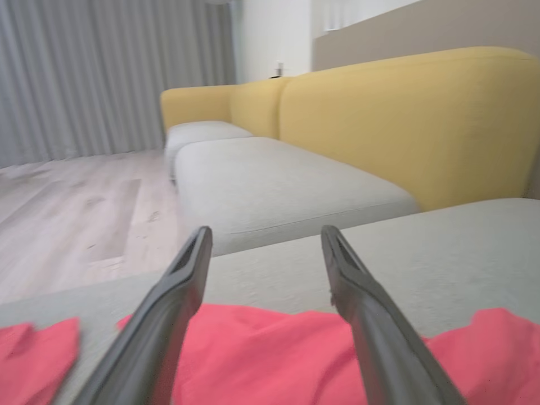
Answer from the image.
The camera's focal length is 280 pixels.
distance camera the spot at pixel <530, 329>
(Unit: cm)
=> 16.9 centimeters.
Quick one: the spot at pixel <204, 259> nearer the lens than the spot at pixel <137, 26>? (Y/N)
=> Y.
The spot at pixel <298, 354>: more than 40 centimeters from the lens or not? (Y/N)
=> N.
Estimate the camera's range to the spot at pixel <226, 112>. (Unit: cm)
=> 271.3 centimeters.
